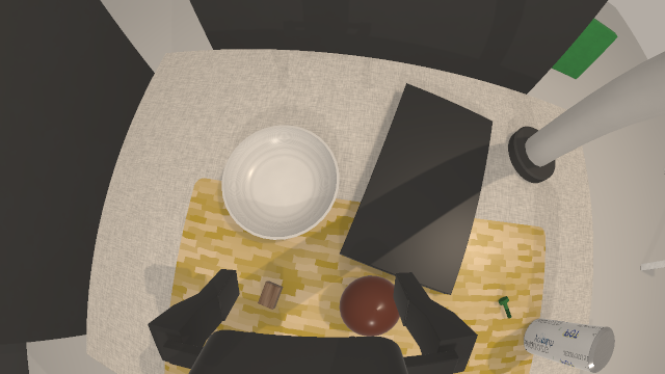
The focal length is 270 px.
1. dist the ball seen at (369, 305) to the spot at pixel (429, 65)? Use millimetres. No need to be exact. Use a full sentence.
The real-world distance between the ball seen at (369, 305) and the spot at pixel (429, 65) is approximately 563 mm.
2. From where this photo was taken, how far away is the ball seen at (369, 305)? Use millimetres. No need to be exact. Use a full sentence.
The estimated depth of the ball seen at (369, 305) from the camera is 240 mm.
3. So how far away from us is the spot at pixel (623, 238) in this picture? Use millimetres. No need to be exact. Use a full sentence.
The distance from the camera to the spot at pixel (623, 238) is 1131 mm.
